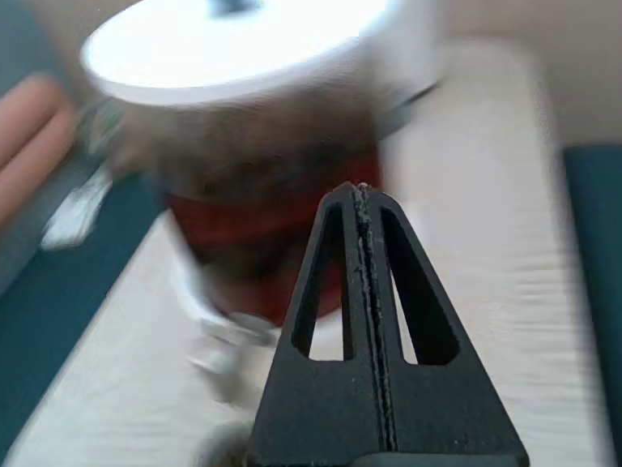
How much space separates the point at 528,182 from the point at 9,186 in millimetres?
1188

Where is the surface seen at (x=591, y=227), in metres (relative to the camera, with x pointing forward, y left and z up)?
(1.126, -0.609, 0.013)

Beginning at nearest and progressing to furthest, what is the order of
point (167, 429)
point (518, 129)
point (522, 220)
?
1. point (167, 429)
2. point (522, 220)
3. point (518, 129)

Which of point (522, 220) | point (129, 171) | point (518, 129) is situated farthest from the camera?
point (129, 171)

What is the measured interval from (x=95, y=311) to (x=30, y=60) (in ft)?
2.388

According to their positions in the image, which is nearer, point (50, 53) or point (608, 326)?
point (608, 326)

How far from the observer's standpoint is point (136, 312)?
0.764m

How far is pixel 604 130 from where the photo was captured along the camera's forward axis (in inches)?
51.00

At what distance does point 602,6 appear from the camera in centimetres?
110.7

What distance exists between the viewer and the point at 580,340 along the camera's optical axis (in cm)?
58.8

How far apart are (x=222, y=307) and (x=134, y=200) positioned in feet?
4.097

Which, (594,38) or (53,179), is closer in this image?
(594,38)

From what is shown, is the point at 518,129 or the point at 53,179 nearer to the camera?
the point at 518,129

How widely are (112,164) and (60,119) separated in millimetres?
199

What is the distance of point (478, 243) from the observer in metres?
0.729

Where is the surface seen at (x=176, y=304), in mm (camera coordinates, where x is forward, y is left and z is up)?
(758, 199, -104)

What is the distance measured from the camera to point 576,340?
591 mm

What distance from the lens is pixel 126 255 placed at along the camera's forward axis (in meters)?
1.348

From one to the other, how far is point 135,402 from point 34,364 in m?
0.621

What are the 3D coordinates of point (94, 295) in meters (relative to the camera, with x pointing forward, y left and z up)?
(1.258, 0.530, -0.151)

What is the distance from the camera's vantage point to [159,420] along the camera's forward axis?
2.045 feet

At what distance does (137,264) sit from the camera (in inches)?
32.93

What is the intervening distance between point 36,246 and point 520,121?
4.178ft
